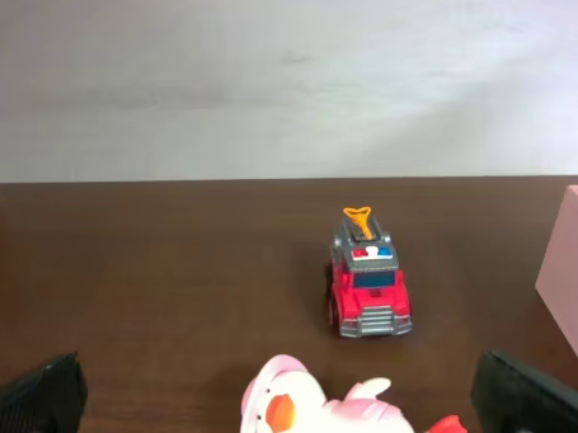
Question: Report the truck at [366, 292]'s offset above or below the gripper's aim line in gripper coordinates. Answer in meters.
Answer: You'd move 0.117 meters down.

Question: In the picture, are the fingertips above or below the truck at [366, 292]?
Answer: In the picture, the fingertips are below the truck at [366, 292].

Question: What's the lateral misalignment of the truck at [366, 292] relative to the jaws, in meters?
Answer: Around 0.067 meters to the right.

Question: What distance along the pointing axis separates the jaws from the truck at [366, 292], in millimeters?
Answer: Approximately 200 millimeters.

